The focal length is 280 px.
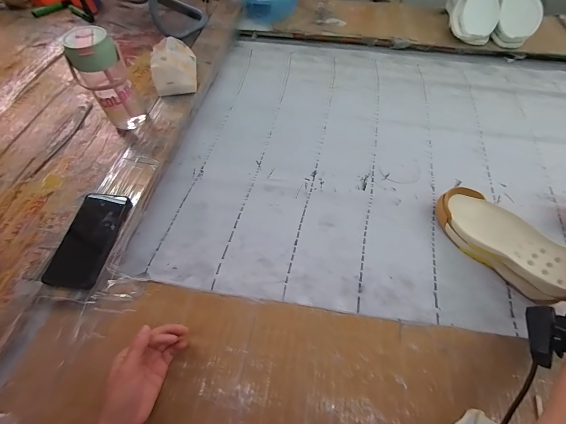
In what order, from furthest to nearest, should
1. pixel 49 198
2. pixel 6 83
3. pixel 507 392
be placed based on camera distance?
pixel 6 83, pixel 49 198, pixel 507 392

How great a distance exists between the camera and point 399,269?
0.489 meters

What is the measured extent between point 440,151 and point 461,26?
492mm

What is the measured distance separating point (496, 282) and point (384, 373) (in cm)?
27.5

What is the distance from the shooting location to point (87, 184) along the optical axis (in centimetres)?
54.5

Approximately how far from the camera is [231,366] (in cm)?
38.2

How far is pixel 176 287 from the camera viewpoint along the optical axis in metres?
0.433

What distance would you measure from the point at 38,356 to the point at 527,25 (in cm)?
135.6

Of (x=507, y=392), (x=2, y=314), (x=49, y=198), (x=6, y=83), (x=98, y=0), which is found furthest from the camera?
(x=98, y=0)

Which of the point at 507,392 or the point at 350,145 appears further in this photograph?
the point at 350,145

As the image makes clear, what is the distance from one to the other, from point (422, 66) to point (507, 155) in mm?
373

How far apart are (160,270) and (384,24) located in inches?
39.56

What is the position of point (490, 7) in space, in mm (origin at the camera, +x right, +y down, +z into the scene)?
(632, -622, 838)

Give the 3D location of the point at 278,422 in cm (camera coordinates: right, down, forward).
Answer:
(-0.5, 26.9, 35.3)

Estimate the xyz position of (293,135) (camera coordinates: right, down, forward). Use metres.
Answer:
(0.025, -0.189, 0.682)

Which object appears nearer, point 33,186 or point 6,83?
point 33,186

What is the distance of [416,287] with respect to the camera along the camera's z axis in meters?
0.472

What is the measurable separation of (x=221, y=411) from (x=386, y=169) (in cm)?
53.5

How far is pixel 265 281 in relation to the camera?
0.481 meters

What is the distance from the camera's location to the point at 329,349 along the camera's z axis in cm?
39.2

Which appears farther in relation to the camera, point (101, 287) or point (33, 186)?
point (33, 186)

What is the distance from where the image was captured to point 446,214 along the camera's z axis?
522mm

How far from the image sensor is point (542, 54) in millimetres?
816
